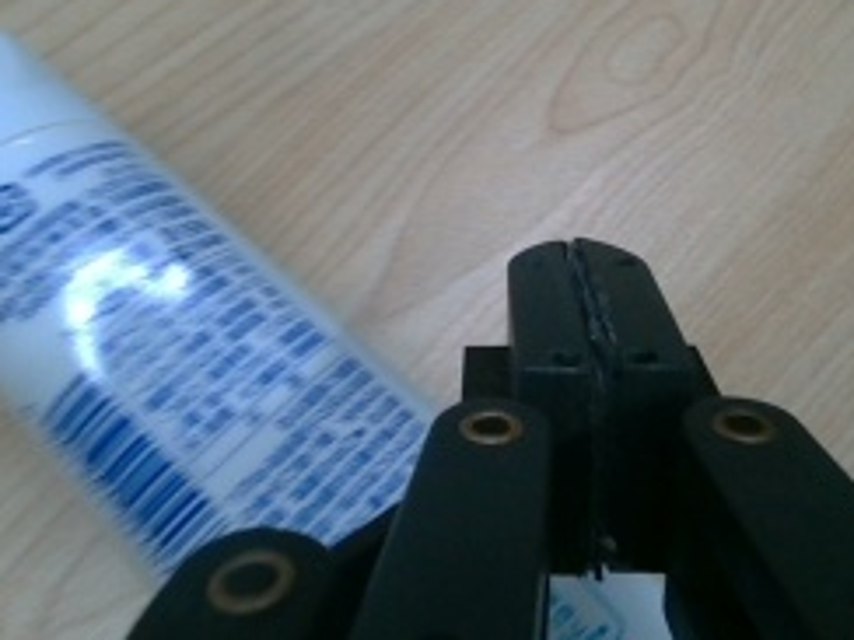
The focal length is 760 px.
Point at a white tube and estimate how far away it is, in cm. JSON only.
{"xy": [103, 316], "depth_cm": 10.3}
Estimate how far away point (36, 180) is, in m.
0.108
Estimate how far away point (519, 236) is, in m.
0.151
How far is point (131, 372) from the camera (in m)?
0.101
